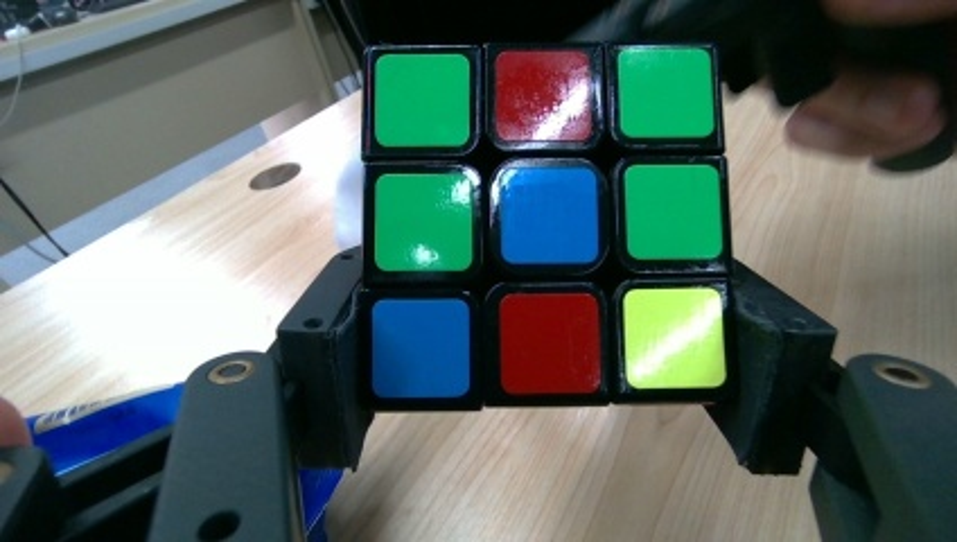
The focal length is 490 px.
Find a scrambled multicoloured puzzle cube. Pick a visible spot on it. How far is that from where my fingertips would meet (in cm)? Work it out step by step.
Where the fingertips would meet: pixel (521, 279), depth ≈ 11.2 cm
Scrambled multicoloured puzzle cube: pixel (547, 296), depth ≈ 7.7 cm
Ahead = object depth − fingertip depth = 7.7 − 11.2 = -3.5 cm
Right of the fingertips ≈ 0.1 cm
Down from the fingertips ≈ 0.2 cm
Total distance = √(ahead² + right² + down²) = √((-3.5)² + 0.1² + 0.2²) = 3.5 cm
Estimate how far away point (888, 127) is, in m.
0.148
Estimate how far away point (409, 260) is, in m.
0.079
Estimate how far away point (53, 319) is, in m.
0.334
